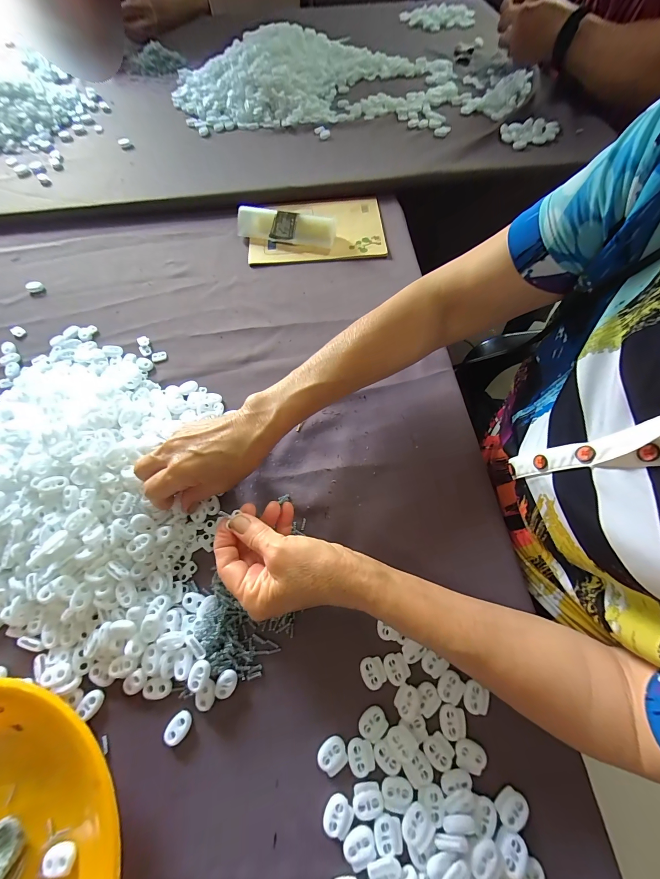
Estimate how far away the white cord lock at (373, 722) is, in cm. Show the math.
Edges: (381, 709), (364, 738)
Actual span ~ 2.7 cm
Span in pixels = sqrt((381 - 364)**2 + (738 - 709)**2) = 34 px
Focal length ~ 310 px
Distance = focal length * actual span / span in pixels = 310 * 2.7 / 34 = 24.6 cm
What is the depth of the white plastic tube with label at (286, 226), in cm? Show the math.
Edges: (237, 219), (335, 237)
Actual span ~ 15.3 cm
Span in pixels = sqrt((335 - 237)**2 + (237 - 219)**2) = 100 px
Distance = focal length * actual span / span in pixels = 310 * 15.3 / 100 = 47.4 cm
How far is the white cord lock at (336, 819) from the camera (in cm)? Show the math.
Edges: (339, 793), (339, 840)
Actual span ~ 3.4 cm
Span in pixels = 840 - 793 = 47 px
Distance = focal length * actual span / span in pixels = 310 * 3.4 / 47 = 22.4 cm
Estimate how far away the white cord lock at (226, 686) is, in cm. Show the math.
Edges: (231, 669), (220, 700)
Actual span ~ 2.7 cm
Span in pixels = sqrt((231 - 220)**2 + (700 - 669)**2) = 33 px
Distance = focal length * actual span / span in pixels = 310 * 2.7 / 33 = 25.4 cm
